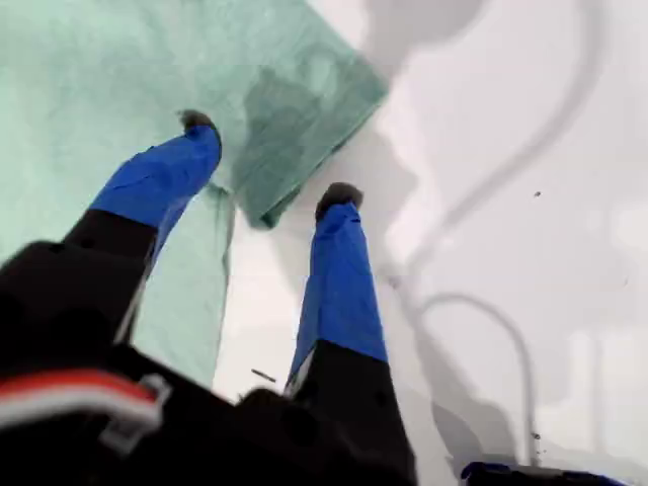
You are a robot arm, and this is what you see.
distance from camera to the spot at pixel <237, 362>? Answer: About 0.30 m.
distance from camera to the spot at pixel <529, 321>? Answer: About 0.24 m.
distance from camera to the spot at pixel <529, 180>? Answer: About 0.22 m.
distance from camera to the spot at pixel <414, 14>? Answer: About 0.20 m.
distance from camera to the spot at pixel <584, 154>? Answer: About 0.20 m.
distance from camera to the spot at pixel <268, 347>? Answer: About 0.29 m.
